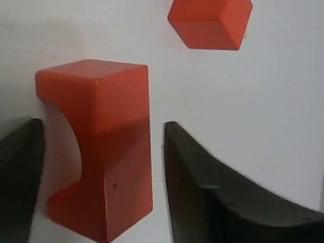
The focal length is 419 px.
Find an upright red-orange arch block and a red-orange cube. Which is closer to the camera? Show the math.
Upright red-orange arch block: at (98, 144), depth ≈ 13.5 cm
Red-orange cube: at (209, 11), depth ≈ 20.2 cm
Compare the depths: 13.5 < 20.2
Answer: upright red-orange arch block
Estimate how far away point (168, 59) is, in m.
0.217
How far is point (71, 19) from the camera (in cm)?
16.2
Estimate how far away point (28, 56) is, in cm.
14.7
